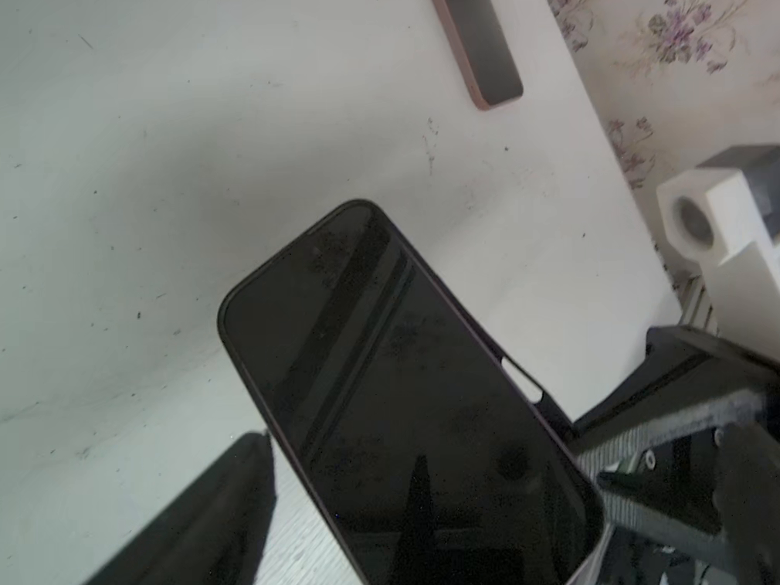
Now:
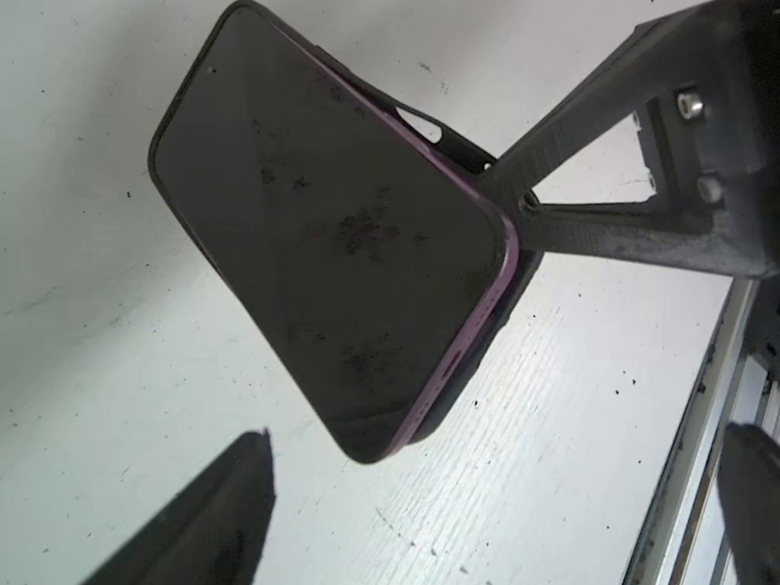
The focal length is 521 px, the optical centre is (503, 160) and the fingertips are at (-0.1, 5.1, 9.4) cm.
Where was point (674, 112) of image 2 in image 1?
[708, 436]
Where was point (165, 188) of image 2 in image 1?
[229, 339]
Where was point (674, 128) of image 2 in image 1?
[701, 444]
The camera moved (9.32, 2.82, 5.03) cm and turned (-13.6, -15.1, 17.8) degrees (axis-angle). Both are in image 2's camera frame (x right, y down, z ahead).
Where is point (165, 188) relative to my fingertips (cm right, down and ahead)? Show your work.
Match in image 1: (229, 339)
Lens distortion: small
Without the rotation = (229, 339) rotated by (13.6, 15.1, -17.8) degrees = (434, 246)
Shift in x = 434 - 165 = 269 px
Pixels from centre = 434 - 503 = -69 px
Depth = (focal length * move right - pixels from centre * move ahead) / shift = (521 * 9.32 - (-69) * 5.03) / 269 = (4855.72 - (-347.07)) / 269 = 5202.79 / 269 = 19.3 cm
Right of the camera = (x - centre x) * depth / focal length = (165 - 503) * 19.3 / 521 = -12.5 cm
Down from the camera = (y - centre y) * depth / focal length = (188 - 160) * 19.3 / 521 = 1.0 cm
From the fingertips = (right, down, depth) - fingertips = (-12.5, 1.0, 19.3) - (-0.1, 5.1, 9.4) = (-12.4, -4.1, 9.9) cm
Between the fingers? no
